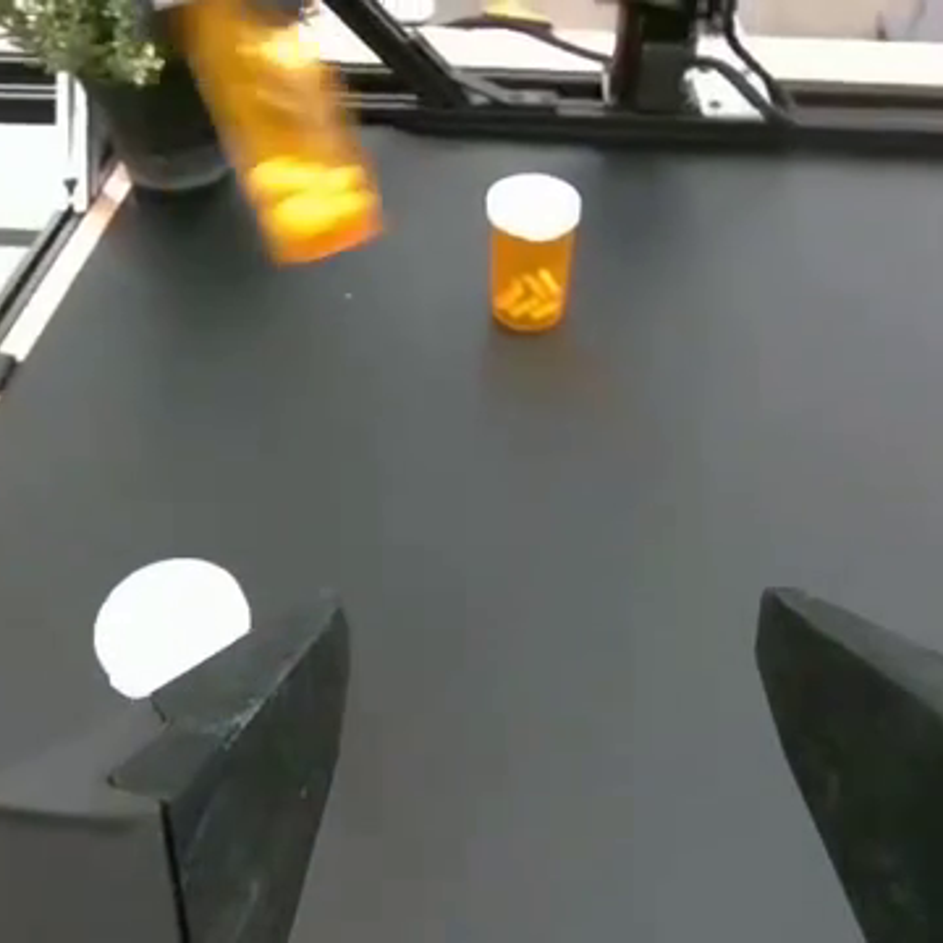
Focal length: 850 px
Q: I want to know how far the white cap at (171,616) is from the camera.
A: Approximately 25.9 centimeters
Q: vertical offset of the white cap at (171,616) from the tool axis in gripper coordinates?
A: 7.5 centimeters down
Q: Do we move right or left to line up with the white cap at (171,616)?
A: Left
